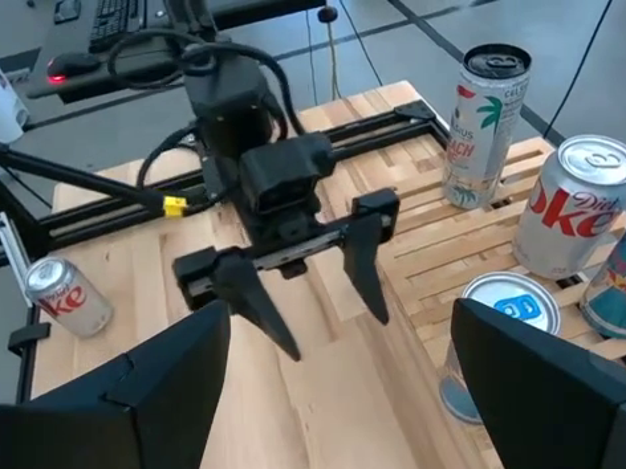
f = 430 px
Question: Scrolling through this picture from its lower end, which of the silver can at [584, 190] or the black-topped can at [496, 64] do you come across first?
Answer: The silver can.

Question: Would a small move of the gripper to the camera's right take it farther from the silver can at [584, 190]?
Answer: No.

